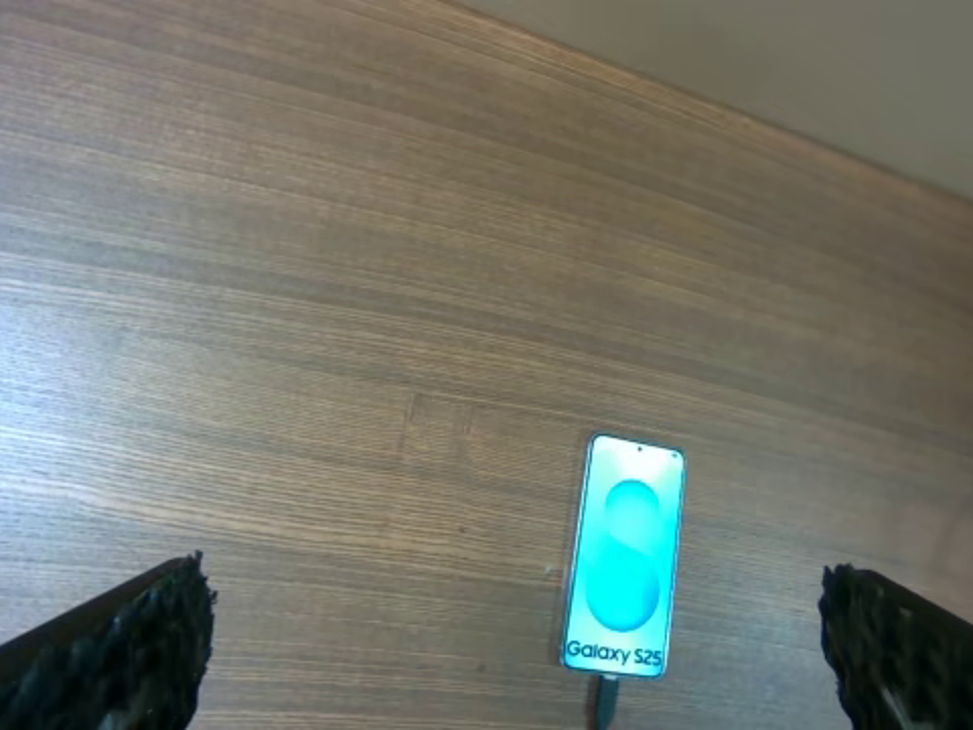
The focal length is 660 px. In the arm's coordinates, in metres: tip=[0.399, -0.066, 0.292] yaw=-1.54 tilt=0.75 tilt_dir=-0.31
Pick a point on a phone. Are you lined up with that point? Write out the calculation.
Phone: pixel (635, 473)
Going straight down, the gripper lands at: (368, 546)
Gap right in the picture ≈ 0.169 m
Gap up in the picture ≈ 0.047 m
Picture right, in the arm's axes = (cos(yaw), sin(yaw)) = (cos(-1.54), sin(-1.54)) = (0.031, -1.000)
Picture up, in the arm's axes = (-sin(yaw), cos(yaw)) = (1.000, 0.031)
Move = gap right × picture right + gap up × picture up = 0.169 × (0.031, -1.000) + 0.047 × (1.000, 0.031) = (0.052, -0.168) m
New position = tip + move = (0.399, -0.066) + (0.052, -0.168) = (0.451, -0.234) m
Length of the move = √(0.052² + (-0.168)²) = 0.176 m
Lined up (within 0.02 m)? 0.176 ≥ 0.02, so no
